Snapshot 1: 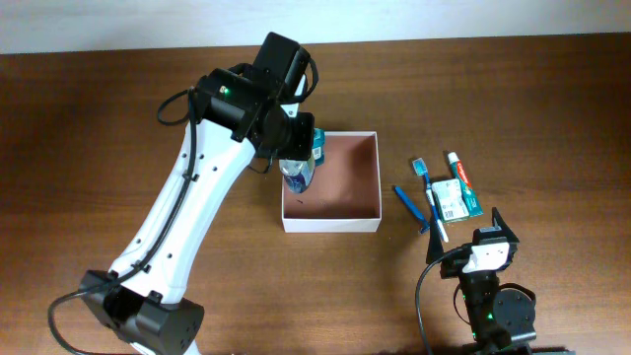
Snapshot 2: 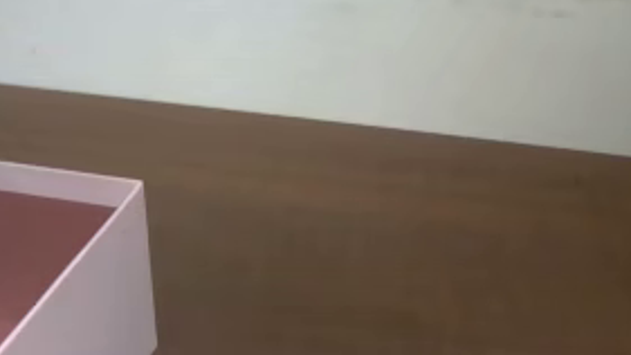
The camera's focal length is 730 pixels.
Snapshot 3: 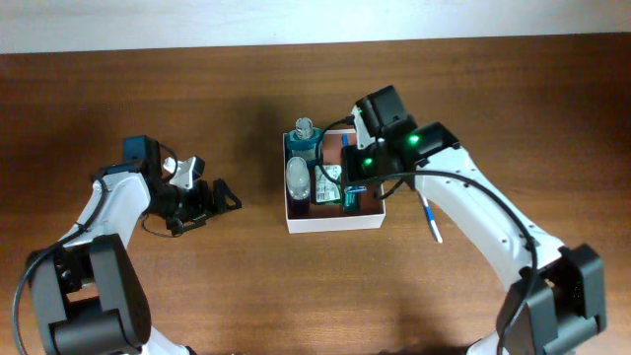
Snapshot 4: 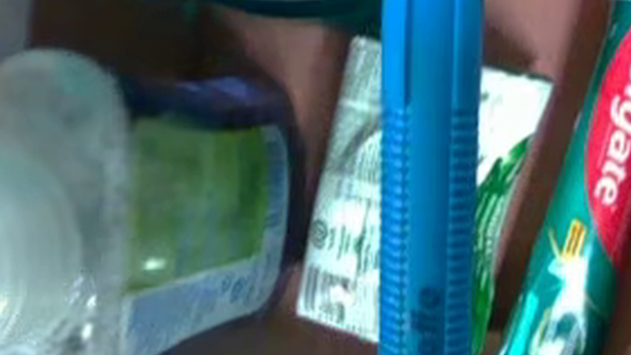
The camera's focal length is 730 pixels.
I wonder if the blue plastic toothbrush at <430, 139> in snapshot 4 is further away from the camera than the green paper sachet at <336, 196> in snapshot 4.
No.
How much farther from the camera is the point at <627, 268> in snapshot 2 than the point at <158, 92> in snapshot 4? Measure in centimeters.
27.0 centimetres.
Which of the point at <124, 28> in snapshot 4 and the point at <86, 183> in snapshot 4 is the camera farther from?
The point at <124, 28> in snapshot 4.
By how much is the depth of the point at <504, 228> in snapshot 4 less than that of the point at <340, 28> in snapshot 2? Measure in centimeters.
37.7 centimetres.
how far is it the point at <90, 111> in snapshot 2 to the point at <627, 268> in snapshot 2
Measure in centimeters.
Roughly 44.1 centimetres.
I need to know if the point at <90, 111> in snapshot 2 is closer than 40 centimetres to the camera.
No.
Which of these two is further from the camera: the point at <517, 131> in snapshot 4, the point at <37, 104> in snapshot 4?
The point at <517, 131> in snapshot 4.
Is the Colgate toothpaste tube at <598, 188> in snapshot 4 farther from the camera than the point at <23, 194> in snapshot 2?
No.
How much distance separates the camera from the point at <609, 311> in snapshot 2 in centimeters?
Roughly 40.9 centimetres.
